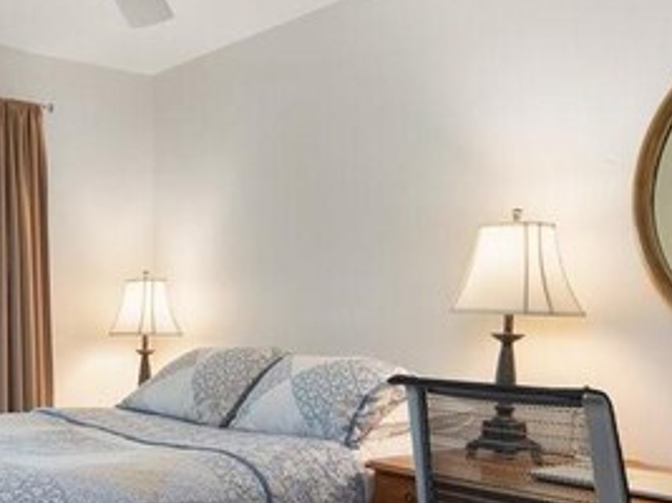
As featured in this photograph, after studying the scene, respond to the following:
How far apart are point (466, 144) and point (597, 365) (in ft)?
2.87

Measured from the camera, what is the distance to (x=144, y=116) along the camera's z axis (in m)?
4.58

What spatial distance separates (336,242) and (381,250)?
240 mm

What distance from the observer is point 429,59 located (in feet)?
11.0

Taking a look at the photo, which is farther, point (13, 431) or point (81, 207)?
point (81, 207)

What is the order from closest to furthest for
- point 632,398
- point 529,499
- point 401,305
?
point 529,499
point 632,398
point 401,305

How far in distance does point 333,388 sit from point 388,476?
452 mm

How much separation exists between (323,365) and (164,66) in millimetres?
2147

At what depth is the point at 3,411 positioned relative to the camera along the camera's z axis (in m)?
3.72

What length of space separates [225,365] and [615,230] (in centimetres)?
138

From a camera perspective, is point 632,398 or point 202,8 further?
point 202,8

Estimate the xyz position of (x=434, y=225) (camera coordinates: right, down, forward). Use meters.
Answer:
(0.33, -0.09, 3.29)

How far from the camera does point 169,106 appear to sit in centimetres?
450

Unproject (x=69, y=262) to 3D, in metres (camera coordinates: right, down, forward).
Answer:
(-1.30, 0.05, 4.20)

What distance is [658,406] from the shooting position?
8.84ft

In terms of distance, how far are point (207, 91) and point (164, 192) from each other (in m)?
0.57

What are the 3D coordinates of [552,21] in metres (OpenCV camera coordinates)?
(0.65, -0.72, 3.02)

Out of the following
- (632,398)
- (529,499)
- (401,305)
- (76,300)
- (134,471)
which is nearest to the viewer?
(529,499)

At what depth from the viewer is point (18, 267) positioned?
383 cm

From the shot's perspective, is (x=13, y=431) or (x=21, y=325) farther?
(x=21, y=325)

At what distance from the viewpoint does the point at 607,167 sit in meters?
2.86

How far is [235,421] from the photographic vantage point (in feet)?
9.98

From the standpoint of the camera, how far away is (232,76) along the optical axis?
4147mm
